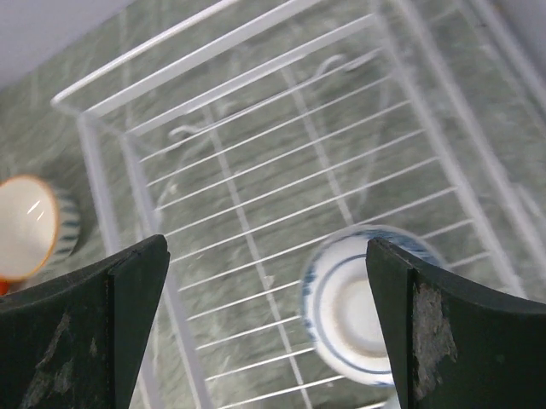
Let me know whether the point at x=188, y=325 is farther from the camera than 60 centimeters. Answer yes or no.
no
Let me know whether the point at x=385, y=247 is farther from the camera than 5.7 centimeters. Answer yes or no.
yes
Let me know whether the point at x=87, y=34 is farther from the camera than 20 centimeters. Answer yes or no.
yes
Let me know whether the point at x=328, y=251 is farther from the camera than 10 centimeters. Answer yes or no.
yes
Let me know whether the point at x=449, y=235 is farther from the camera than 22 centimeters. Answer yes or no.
yes
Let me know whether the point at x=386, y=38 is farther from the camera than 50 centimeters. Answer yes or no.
no
